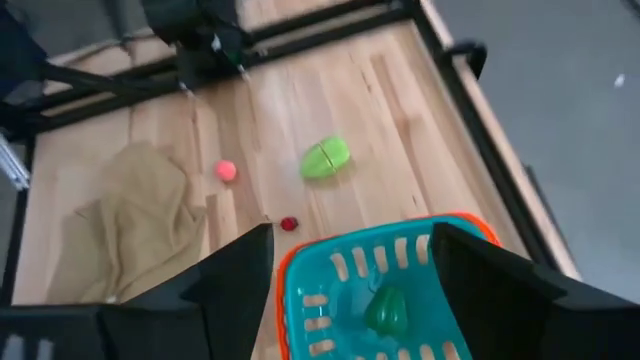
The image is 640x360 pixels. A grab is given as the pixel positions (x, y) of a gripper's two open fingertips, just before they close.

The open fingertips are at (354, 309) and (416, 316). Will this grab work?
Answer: Yes

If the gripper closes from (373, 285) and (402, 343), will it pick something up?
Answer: Yes

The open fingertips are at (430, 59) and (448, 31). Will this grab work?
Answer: No

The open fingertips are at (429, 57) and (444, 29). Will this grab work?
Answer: No

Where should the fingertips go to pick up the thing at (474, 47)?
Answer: [[455, 68], [461, 35]]

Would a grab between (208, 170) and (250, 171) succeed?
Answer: Yes

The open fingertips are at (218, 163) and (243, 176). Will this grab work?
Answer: Yes

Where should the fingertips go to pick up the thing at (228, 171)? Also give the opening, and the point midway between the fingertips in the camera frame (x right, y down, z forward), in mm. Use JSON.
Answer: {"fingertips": [[217, 185], [239, 163]], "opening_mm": 48, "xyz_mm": [-150, -11, 500]}

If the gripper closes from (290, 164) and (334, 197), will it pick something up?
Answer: No

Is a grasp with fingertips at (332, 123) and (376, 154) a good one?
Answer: No

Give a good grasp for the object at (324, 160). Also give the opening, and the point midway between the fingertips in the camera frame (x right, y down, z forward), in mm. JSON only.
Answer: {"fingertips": [[296, 161], [356, 158]], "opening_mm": 89, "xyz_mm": [1, -31, 478]}

